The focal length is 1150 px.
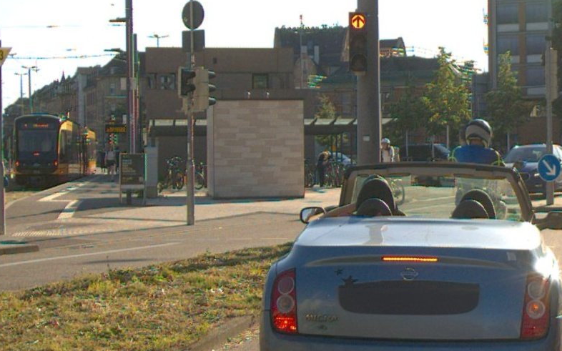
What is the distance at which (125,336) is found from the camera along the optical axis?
8.60 m

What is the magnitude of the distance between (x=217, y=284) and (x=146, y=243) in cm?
882

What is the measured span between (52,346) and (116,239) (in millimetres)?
13467

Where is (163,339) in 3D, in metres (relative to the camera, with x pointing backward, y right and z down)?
(-8.45, -0.84, 1.12)

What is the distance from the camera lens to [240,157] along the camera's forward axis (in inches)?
1368

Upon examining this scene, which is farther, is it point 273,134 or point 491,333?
point 273,134

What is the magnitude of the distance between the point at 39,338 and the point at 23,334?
0.34 metres

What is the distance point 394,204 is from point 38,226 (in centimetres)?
1833

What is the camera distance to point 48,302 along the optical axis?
1019 cm

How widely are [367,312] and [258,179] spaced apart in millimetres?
29296

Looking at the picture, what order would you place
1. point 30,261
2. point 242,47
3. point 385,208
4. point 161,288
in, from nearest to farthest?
point 385,208, point 161,288, point 30,261, point 242,47

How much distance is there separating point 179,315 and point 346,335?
13.7 ft

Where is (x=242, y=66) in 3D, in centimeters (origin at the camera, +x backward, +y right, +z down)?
(-7263, -236, -652)

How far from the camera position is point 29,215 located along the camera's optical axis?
90.2 feet

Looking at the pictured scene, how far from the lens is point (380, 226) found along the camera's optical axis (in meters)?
6.26

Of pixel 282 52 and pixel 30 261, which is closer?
pixel 30 261

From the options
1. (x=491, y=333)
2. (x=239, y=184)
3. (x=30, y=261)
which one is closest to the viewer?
(x=491, y=333)

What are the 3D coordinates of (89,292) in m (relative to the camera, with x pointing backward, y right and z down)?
(-10.89, -1.75, 1.02)

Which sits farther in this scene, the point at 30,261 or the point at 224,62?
the point at 224,62

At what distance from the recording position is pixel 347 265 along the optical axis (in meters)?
5.89

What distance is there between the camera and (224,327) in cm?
910

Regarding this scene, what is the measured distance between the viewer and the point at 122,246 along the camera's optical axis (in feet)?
64.6

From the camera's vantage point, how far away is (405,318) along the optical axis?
5.86 meters
